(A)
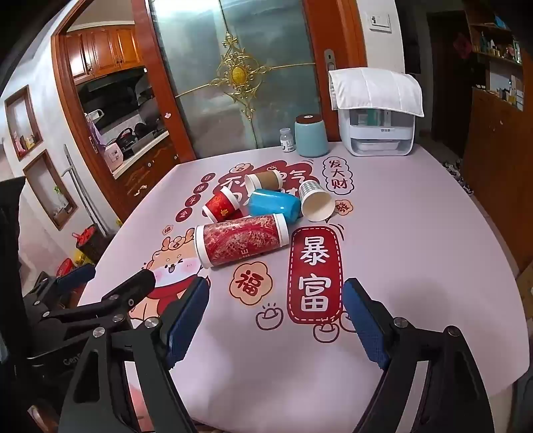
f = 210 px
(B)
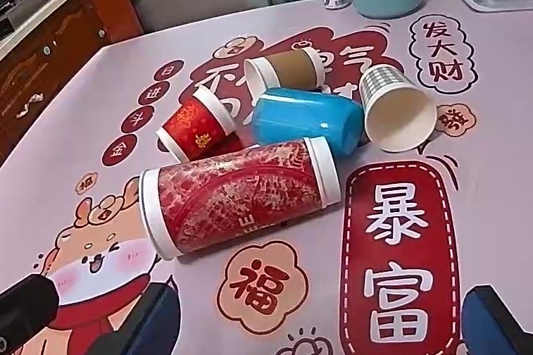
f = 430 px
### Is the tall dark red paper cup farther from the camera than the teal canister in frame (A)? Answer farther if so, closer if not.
closer

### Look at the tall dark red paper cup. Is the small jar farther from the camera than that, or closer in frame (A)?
farther

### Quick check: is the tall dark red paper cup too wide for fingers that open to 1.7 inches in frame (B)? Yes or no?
yes

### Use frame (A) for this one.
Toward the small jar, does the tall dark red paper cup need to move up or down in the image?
up

